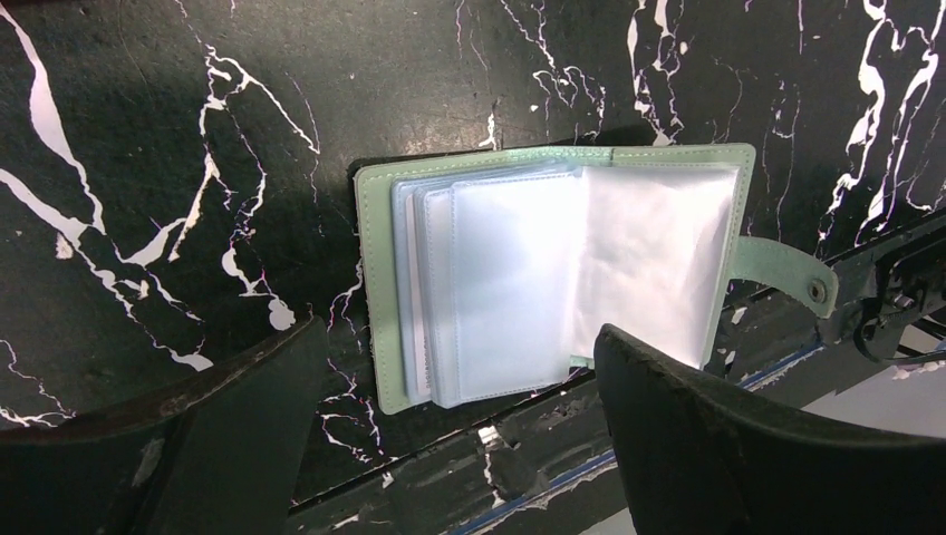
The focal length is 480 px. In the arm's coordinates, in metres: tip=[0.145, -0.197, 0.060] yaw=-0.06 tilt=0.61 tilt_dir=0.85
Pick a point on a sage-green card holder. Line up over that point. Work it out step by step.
Sage-green card holder: pixel (625, 212)
Going straight down, the gripper lands at: (424, 289)
Offset right in the picture ≈ 0.081 m
Offset up in the picture ≈ 0.023 m
Picture right, in the arm's axes = (cos(yaw), sin(yaw)) = (cos(-0.06), sin(-0.06)) = (0.998, -0.060)
Picture up, in the arm's axes = (-sin(yaw), cos(yaw)) = (0.060, 0.998)
Move = offset right × picture right + offset up × picture up = 0.081 × (0.998, -0.060) + 0.023 × (0.060, 0.998) = (0.082, 0.018) m
Goal = tip + move = (0.145, -0.197) + (0.082, 0.018) = (0.227, -0.179) m
Length of the move = √(0.082² + 0.018²) = 0.084 m
Lined up before the move (within 0.02 m)? 0.084 ≥ 0.02, so no
